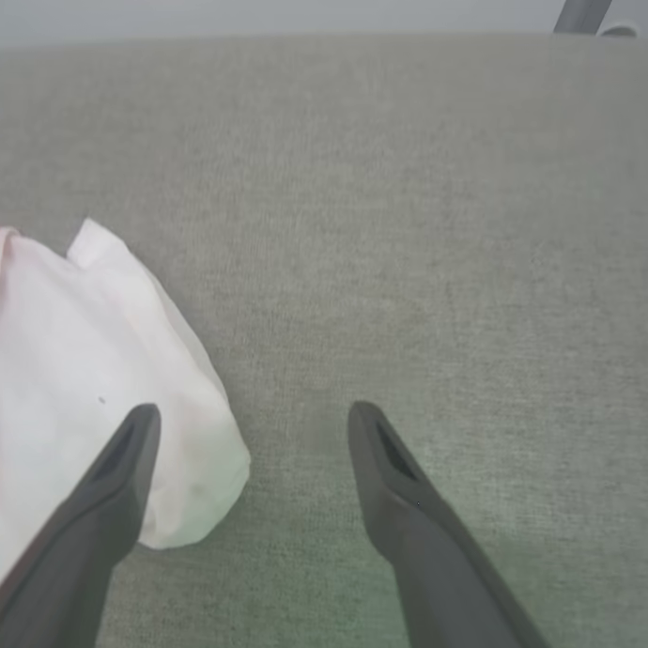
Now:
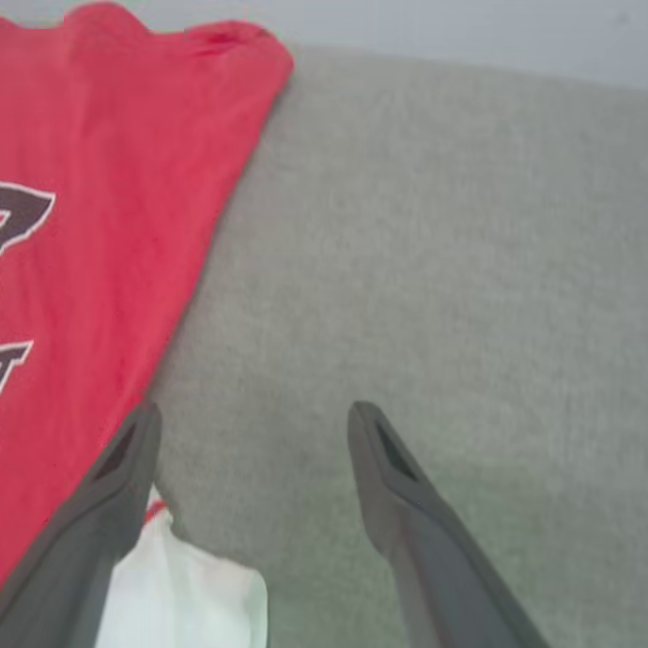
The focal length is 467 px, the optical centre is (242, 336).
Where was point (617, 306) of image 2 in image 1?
[477, 196]
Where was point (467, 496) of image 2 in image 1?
[359, 397]
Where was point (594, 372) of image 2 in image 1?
[466, 257]
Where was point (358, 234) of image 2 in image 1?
[217, 173]
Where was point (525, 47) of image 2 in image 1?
[373, 21]
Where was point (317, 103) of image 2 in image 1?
[168, 70]
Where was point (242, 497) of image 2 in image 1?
hidden
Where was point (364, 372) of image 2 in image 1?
[238, 298]
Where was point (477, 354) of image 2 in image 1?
[349, 260]
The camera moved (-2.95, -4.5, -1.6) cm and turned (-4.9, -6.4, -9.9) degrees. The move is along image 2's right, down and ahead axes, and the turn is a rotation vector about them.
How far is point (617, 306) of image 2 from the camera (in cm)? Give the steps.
In image 1: (477, 196)
Lens distortion: too large to triangulate
Estimated depth ≈ 20.4 cm
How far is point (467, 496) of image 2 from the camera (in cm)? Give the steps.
In image 1: (359, 397)
Lens distortion: small
With the camera's turn undone = (359, 397) rotated by (4.9, 6.4, 9.9) degrees = (405, 382)
Parallax in y = 382 − 496 = -114 px
Pixels from centre = 382 − 336 = 46 px
Depth = (focal length × move down − pixels from centre × move ahead) ÷ parallax = (467 × (-4.5) − 46 × (-1.6)) ÷ (-114) = (-2101.5 − (-73.6)) ÷ (-114) = -2027.9 ÷ (-114) = 17.8 cm
